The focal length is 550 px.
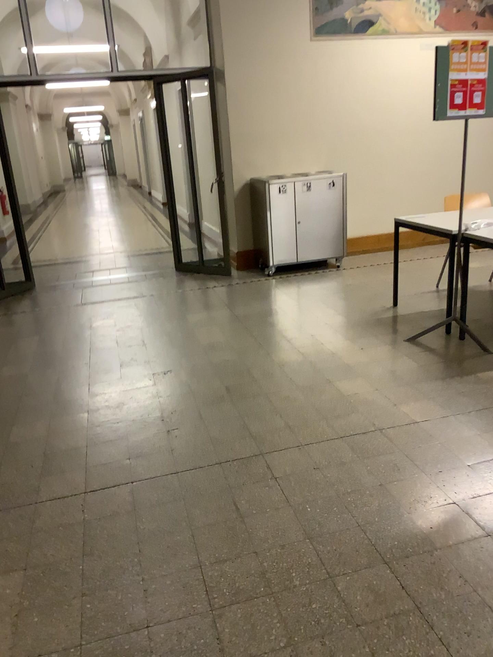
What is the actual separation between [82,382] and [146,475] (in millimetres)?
1223

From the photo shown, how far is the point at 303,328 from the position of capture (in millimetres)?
4141

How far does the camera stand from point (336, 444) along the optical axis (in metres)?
2.57

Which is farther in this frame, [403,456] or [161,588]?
[403,456]

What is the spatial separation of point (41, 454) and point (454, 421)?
2.03 metres

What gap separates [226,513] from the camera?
2150 mm

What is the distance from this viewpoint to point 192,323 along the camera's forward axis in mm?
4441

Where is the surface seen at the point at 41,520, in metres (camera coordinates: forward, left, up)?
(2.19, 0.82, -0.80)

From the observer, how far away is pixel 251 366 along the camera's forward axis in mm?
3520

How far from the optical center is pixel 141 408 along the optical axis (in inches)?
121

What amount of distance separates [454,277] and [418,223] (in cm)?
54

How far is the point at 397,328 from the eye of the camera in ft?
13.0

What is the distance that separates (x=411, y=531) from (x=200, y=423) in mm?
1252

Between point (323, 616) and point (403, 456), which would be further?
point (403, 456)

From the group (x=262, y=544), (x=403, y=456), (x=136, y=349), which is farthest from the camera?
(x=136, y=349)

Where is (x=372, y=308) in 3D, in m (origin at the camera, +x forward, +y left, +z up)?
(4.48, -1.04, 0.11)

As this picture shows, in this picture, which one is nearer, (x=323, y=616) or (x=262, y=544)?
(x=323, y=616)

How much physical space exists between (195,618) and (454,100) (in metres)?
3.11

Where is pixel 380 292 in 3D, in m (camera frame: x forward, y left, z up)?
(4.92, -1.21, 0.26)

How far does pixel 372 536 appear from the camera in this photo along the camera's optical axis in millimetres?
1956

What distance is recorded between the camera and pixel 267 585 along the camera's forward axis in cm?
178

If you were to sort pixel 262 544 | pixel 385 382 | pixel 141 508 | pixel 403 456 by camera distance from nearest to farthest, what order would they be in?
pixel 262 544 < pixel 141 508 < pixel 403 456 < pixel 385 382

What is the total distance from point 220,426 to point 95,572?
106 centimetres
